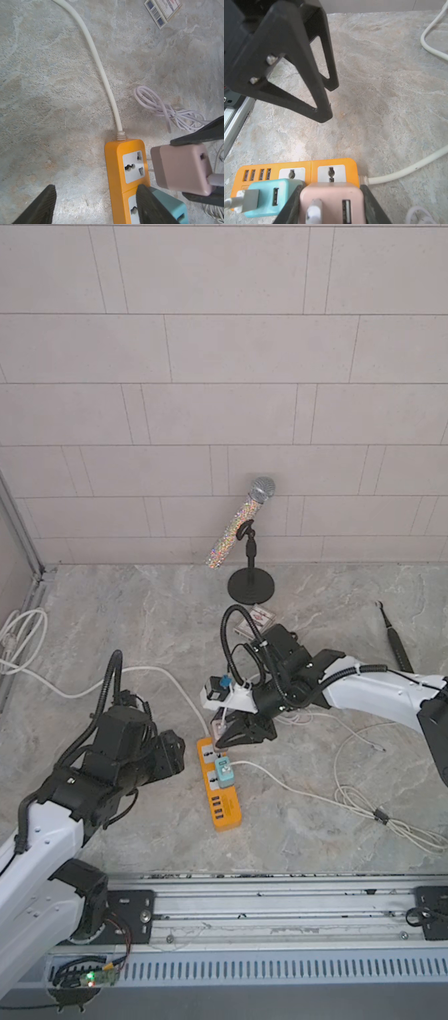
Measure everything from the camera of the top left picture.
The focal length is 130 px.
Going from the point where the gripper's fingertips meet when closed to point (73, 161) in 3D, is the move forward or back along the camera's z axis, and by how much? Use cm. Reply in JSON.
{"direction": "forward", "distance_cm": 5.8}

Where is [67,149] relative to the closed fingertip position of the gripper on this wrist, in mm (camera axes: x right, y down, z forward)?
(-44, -11, 56)

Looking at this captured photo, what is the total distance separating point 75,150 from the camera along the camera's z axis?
153mm

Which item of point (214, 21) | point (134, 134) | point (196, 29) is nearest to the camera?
point (134, 134)

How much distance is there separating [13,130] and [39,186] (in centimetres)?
6.3

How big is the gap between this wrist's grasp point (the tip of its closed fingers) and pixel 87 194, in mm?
78

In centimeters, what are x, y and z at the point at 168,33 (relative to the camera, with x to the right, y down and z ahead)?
(12.2, -16.0, 29.9)

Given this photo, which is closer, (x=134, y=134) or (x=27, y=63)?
(x=27, y=63)

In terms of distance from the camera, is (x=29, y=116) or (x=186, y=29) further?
(x=186, y=29)

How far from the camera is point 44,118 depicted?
5.48 inches

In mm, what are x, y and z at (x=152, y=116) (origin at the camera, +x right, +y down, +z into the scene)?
(70, 8, 235)

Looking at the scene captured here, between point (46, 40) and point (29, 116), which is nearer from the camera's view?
point (29, 116)

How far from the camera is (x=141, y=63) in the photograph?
0.239 metres

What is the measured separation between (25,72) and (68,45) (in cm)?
6.6

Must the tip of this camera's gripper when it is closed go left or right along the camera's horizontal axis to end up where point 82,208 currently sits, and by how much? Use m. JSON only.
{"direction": "left", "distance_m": 0.025}

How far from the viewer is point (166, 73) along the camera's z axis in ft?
0.901

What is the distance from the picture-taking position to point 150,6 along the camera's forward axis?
10.51 inches

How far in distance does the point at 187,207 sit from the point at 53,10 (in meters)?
0.381

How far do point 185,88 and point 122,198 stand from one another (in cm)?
25.9

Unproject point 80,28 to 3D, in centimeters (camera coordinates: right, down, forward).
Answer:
(-4.6, -11.3, 18.3)

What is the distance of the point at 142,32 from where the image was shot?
25.3cm

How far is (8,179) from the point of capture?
11.2 cm

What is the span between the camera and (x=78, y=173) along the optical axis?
0.151 metres

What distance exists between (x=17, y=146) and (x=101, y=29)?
0.641 ft

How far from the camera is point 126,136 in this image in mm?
198

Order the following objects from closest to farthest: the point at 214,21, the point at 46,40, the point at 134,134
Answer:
1. the point at 46,40
2. the point at 134,134
3. the point at 214,21

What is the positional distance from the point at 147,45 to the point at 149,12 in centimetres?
7.2
